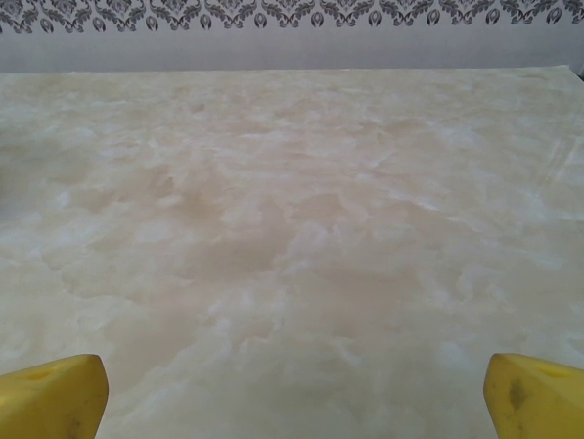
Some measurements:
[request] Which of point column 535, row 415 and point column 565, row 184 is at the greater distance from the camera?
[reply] point column 565, row 184
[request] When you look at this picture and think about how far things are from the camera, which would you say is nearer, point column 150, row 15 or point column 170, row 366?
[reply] point column 170, row 366
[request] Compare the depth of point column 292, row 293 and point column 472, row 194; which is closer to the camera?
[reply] point column 292, row 293
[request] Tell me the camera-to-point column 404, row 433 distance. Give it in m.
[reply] 0.157
